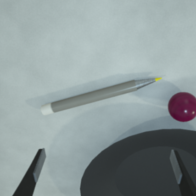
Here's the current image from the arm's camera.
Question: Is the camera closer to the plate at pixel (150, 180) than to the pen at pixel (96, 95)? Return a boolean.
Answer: false

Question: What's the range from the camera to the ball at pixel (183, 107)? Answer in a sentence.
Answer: The camera is separated from the ball at pixel (183, 107) by 176 mm.

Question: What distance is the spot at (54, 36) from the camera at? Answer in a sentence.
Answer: Along the camera's viewing axis, the spot at (54, 36) is 177 mm out.

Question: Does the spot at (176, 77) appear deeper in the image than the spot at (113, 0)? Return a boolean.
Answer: true

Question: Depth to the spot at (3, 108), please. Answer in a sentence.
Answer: The camera depth at the spot at (3, 108) is 217 mm.

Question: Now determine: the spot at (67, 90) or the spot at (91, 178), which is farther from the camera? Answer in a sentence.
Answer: Between the spot at (67, 90) and the spot at (91, 178), the object deeper in the scene is the spot at (91, 178).

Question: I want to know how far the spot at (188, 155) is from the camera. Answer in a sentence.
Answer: The image puts the spot at (188, 155) at a depth of 232 mm.

